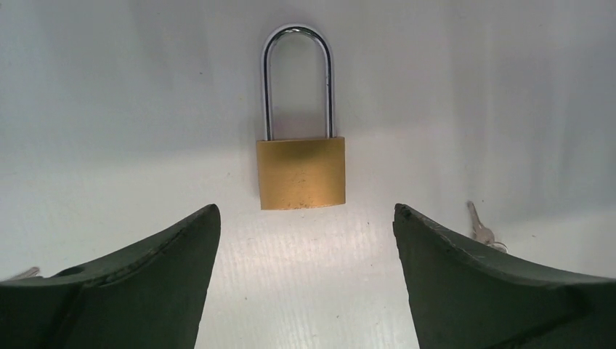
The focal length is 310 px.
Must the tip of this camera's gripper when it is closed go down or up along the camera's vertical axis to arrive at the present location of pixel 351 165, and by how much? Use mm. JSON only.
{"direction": "up", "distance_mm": 25}

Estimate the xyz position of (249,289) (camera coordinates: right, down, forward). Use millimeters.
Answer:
(-44, 84, 230)

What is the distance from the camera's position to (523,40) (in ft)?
0.709

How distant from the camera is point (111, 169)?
0.198 m

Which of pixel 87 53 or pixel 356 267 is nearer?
pixel 87 53

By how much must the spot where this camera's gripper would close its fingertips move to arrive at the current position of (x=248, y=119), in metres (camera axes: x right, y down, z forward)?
(-0.038, -0.054, 0.054)

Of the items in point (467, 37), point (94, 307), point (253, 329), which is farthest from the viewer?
point (253, 329)

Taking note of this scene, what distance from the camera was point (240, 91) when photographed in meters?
0.199

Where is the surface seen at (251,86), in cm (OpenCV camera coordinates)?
(-3.7, -5.7, 19.9)

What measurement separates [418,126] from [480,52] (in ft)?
0.213

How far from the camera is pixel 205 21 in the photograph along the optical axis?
0.613 feet

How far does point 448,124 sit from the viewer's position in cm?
22.3

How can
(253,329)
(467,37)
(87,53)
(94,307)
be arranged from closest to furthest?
(94,307) → (87,53) → (467,37) → (253,329)

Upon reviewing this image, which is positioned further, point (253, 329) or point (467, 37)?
point (253, 329)

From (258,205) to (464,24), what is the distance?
18.6 centimetres

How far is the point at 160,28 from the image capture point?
0.605ft

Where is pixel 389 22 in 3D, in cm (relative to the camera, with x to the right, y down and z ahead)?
(5.2, -9.9, 20.1)

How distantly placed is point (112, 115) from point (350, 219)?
0.560 ft

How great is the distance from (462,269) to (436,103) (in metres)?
0.162

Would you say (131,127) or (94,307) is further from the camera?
(131,127)

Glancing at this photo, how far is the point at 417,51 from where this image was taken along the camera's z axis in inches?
8.18

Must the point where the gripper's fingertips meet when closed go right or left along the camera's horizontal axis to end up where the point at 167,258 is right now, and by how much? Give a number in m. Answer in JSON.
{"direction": "left", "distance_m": 0.042}

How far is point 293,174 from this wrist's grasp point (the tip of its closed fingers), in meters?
0.055

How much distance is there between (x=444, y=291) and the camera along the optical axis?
94 mm

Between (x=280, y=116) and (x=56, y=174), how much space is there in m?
0.145

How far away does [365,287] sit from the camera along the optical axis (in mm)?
243

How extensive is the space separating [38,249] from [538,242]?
0.372 m
